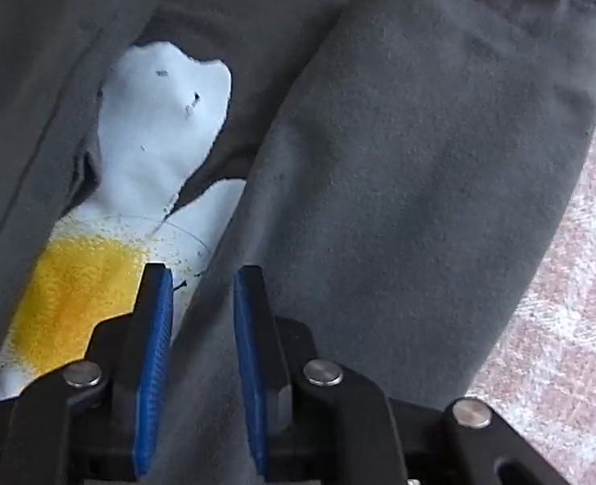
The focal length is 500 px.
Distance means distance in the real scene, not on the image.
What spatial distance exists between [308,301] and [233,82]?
79mm

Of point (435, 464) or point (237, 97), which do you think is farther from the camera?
point (237, 97)

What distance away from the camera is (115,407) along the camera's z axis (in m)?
0.073

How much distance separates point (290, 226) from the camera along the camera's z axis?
0.157 m

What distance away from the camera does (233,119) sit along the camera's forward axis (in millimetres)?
167

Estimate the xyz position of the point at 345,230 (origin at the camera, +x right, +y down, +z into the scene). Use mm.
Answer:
(15, -4, 157)

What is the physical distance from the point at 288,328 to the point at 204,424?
3.21 inches

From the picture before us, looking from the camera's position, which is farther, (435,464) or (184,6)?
(184,6)

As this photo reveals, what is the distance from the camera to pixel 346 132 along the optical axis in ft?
0.507

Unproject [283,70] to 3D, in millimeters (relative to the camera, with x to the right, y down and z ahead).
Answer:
(-4, -60, 168)

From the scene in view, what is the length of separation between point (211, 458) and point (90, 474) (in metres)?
0.099

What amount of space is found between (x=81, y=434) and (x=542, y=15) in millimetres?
198

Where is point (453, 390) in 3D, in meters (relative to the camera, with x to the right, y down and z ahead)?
(0.055, 0.052, 0.162)

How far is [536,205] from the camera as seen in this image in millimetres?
163

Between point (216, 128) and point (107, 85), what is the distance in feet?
0.142

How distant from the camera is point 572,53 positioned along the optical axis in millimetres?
163

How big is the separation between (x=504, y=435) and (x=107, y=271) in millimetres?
140

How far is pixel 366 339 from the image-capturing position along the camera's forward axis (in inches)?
6.19

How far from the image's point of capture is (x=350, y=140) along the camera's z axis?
155mm

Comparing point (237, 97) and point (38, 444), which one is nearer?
point (38, 444)

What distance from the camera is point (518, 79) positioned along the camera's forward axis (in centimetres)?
16.2
